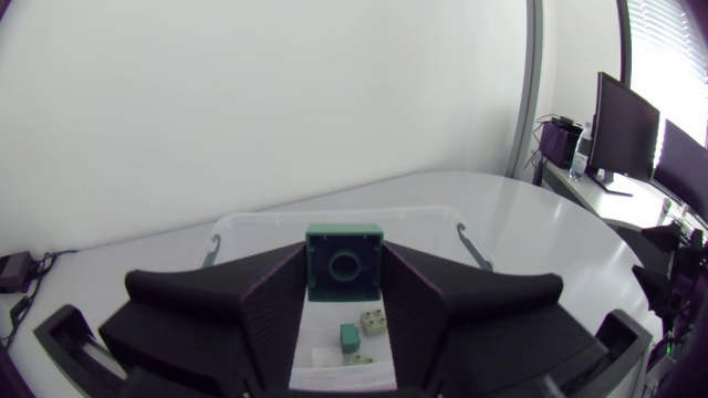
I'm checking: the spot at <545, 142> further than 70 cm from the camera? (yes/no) yes
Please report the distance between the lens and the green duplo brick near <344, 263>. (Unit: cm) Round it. 9 cm
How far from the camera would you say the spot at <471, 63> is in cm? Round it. 79 cm
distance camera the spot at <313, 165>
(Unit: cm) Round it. 64 cm
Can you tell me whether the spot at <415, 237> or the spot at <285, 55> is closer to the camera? the spot at <415, 237>
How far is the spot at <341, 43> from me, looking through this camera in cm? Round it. 54 cm
